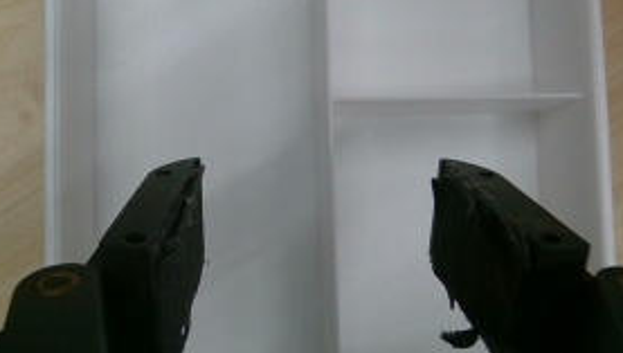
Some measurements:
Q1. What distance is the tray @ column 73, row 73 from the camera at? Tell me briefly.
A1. Around 15.4cm.

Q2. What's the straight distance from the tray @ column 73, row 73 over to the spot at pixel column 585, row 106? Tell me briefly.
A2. Best guess: 16.0cm.

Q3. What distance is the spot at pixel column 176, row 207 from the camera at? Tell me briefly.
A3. Around 8.6cm.

